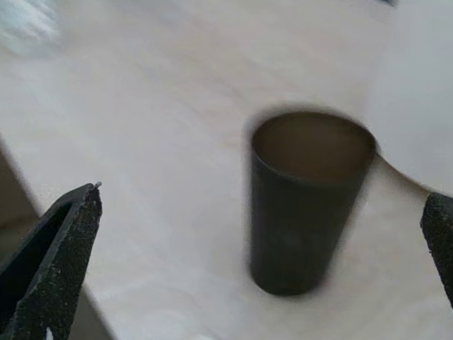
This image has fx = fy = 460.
Dragging the cup to the left in the image: away from the centre or toward the centre? Format: JSON
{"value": "toward the centre"}
Hooking the cup and towing it leftward across the picture would take it which way, toward the centre or away from the centre? Format: JSON
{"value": "toward the centre"}
